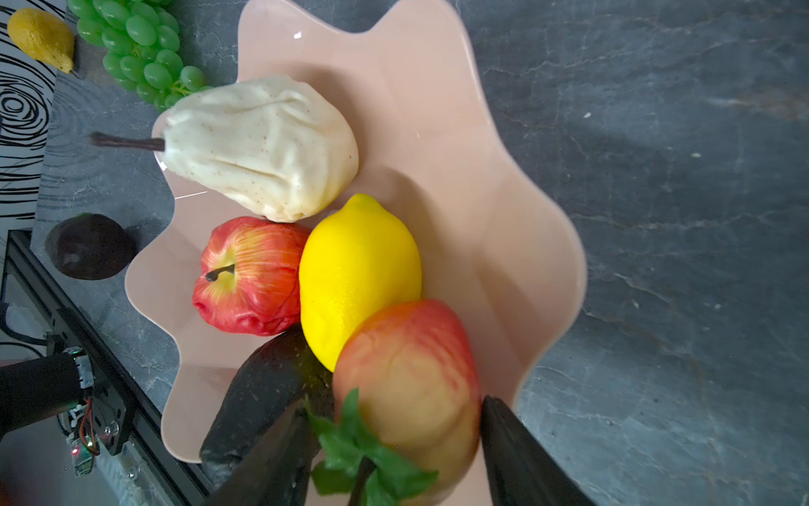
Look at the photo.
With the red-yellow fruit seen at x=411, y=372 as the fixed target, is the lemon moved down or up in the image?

Down.

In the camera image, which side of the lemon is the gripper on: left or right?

Right.

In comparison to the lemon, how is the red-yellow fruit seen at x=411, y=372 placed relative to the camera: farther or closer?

Closer.

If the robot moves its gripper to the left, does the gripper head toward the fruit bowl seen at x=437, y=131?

Nope.

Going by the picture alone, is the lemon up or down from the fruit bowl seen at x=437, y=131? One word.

Down.

